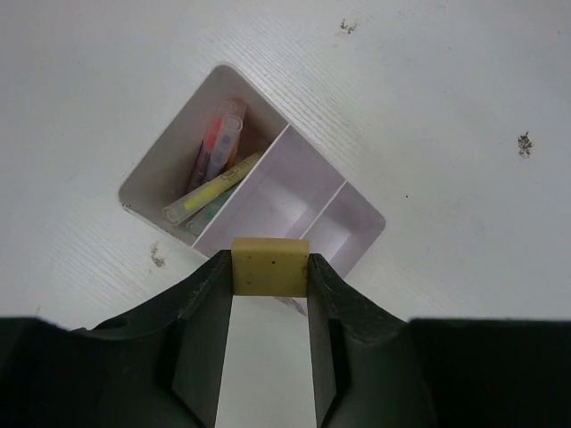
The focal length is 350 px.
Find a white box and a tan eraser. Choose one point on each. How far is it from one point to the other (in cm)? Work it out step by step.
White box: pixel (163, 153), depth ≈ 19.4 cm
Tan eraser: pixel (270, 266), depth ≈ 14.0 cm
Difference in the image plane ≈ 8.3 cm
Depth difference = 19.4 - 14.0 = 5.4 cm
Straight-line distance = √(difference in the image plane² + depth difference²) = √(8.3² + 5.4²) = 9.9 cm
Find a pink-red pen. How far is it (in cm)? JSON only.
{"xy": [212, 134], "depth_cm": 22.6}
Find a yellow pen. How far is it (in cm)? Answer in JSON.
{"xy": [210, 192], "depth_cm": 22.5}
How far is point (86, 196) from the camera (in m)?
0.308
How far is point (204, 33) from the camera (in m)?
0.306
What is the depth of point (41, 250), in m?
0.308
